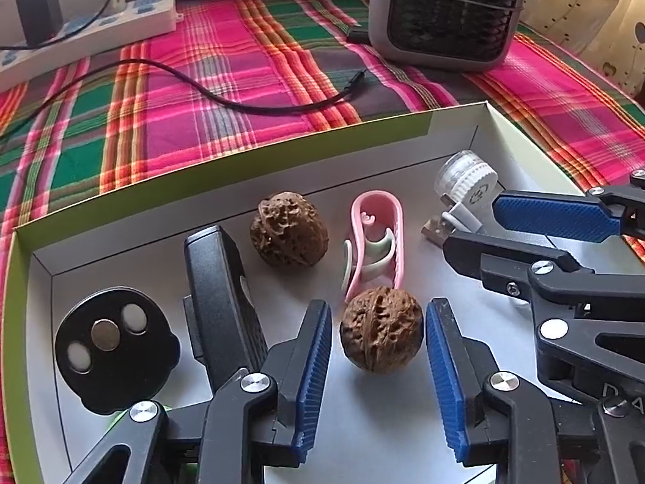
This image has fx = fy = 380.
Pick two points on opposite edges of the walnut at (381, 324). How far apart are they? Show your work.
Actual size ≈ 2.9 cm
Edge pixels: (381, 286), (381, 372)
Apparent size = 372 - 286 = 86 px
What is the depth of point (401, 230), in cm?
14.6
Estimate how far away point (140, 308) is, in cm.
11.0
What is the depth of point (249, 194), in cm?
15.8
